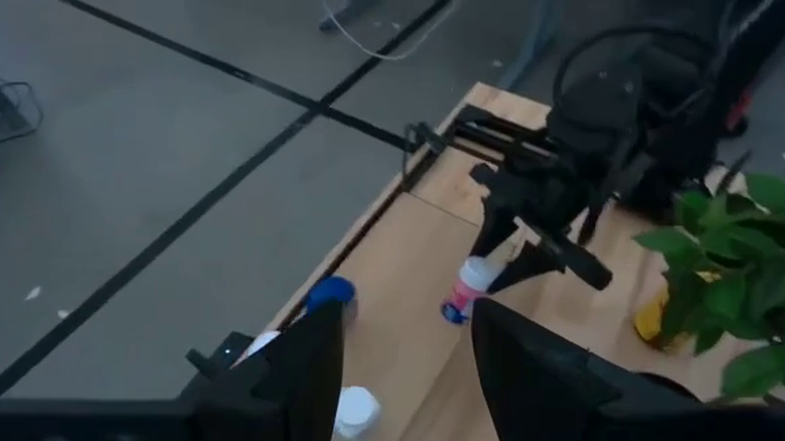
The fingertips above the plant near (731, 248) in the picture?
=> No
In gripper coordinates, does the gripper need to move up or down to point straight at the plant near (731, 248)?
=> Down
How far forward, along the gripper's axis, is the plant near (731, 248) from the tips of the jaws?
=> About 14.7 cm
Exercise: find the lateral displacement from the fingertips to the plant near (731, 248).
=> Right 20.4 cm
